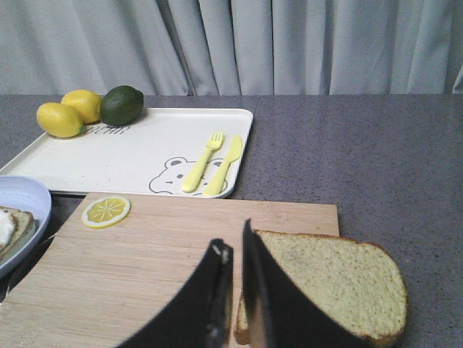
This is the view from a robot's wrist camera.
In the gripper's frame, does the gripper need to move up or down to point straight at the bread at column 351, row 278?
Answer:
down
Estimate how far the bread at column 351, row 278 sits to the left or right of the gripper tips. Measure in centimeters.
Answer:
right: 10.6 cm
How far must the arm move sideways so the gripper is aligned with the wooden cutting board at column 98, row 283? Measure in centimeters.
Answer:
left: 13.7 cm
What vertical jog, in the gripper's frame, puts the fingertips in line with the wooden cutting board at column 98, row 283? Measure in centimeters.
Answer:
down: 16.8 cm
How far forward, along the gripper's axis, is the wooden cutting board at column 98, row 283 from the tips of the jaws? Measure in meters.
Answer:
0.201 m
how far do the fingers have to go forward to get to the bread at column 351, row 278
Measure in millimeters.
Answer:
172 mm
